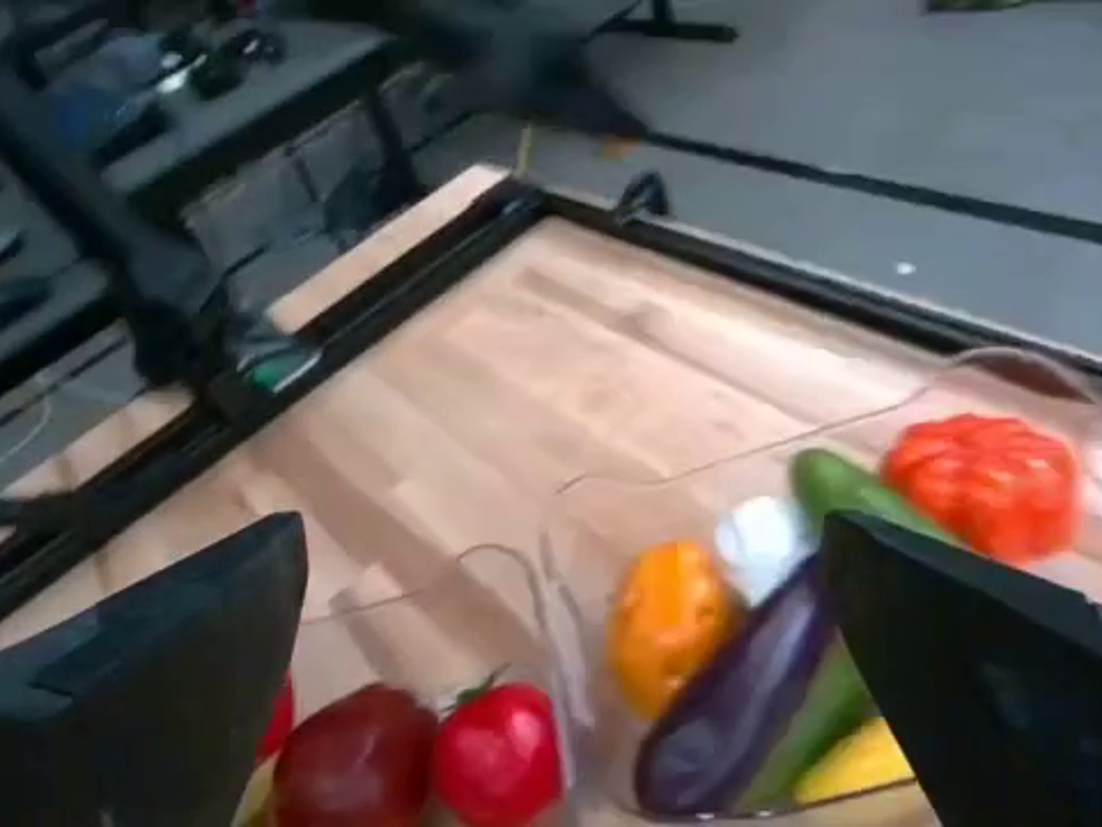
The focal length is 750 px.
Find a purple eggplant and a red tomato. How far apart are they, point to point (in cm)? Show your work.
Purple eggplant: at (777, 699), depth: about 30.9 cm
Red tomato: at (497, 747), depth: about 33.8 cm
Difference in the image plane: about 12.1 cm
Depth difference = 33.8 - 30.9 = 2.9 cm
Straight-line distance = sqrt(difference in the image plane^2 + depth difference^2) = sqrt(12.1^2 + 2.9^2) = 12.4 cm
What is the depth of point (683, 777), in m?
0.292
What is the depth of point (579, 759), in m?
0.391
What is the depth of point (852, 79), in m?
2.474
